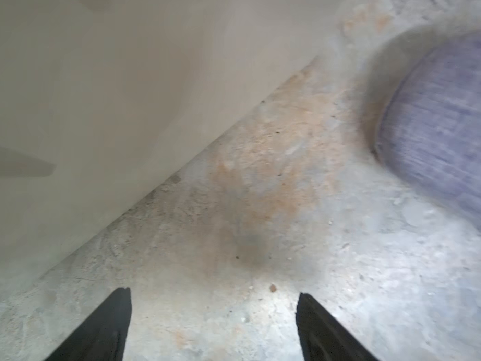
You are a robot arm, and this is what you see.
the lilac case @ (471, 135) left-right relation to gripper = Right
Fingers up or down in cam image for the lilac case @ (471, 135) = Up
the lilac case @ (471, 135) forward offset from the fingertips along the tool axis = 0.013 m
